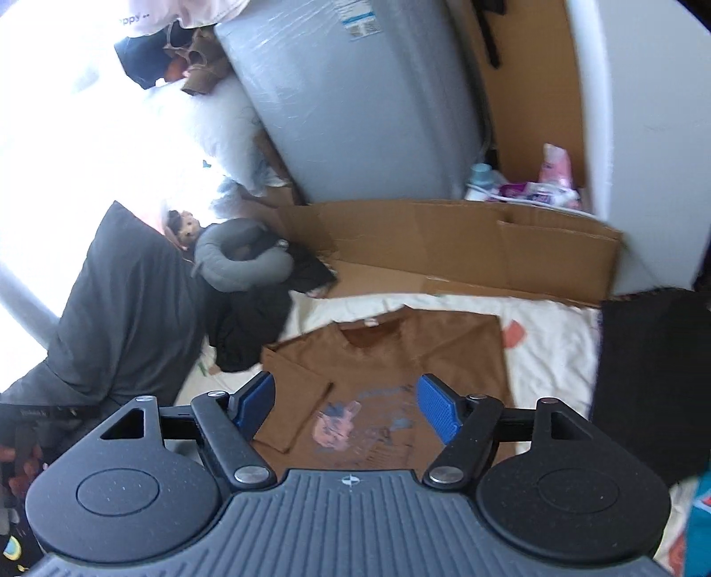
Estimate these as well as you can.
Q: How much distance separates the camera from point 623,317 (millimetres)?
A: 439 millimetres
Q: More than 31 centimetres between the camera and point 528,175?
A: yes
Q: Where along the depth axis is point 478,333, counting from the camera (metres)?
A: 0.644 metres
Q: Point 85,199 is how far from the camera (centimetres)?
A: 70.4 centimetres
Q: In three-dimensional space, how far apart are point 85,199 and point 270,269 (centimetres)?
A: 62.6 centimetres
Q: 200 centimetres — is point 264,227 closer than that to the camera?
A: yes
